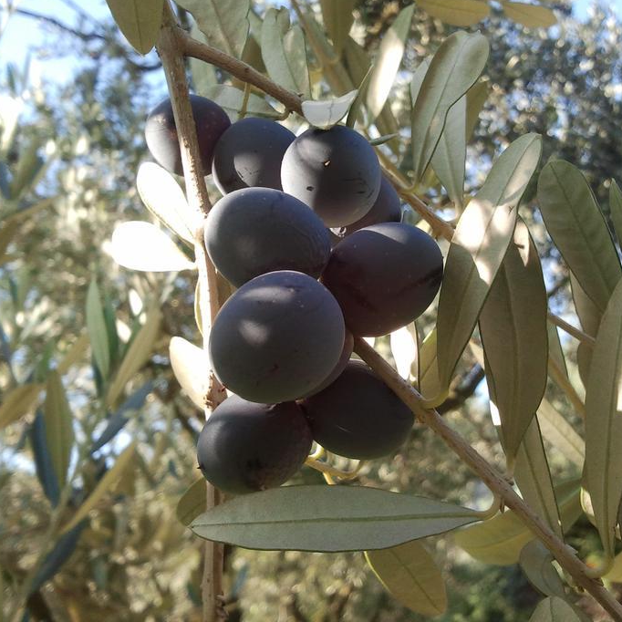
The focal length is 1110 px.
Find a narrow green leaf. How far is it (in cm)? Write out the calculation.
Pixel: (327, 519)
Edge pixels: (191, 525), (476, 516)
Apparent size = √((476 − 191)² + (525 − 516)²) = 285 px
Actual size ≈ 4.9 cm
Distance from the camera = focal length × actual size / apparent size = 1110 × 4.9 / 285 = 19.1 cm
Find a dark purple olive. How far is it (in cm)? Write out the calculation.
Pixel: (276, 338)
Edge pixels: (220, 379), (332, 297)
Apparent size = √((332 − 220)² + (379 − 297)²) = 139 px
Actual size ≈ 2.4 cm
Distance from the camera = focal length × actual size / apparent size = 1110 × 2.4 / 139 = 19.2 cm
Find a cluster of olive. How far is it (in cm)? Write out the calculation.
Pixel: (288, 293)
Edge pixels: (280, 124), (303, 463)
Apparent size = √((303 − 280)² + (463 − 124)²) = 340 px
Actual size ≈ 6.2 cm
Distance from the camera = focal length × actual size / apparent size = 1110 × 6.2 / 340 = 20.2 cm
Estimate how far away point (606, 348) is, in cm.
20.8
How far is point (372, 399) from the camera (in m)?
0.210
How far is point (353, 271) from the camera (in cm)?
20.4
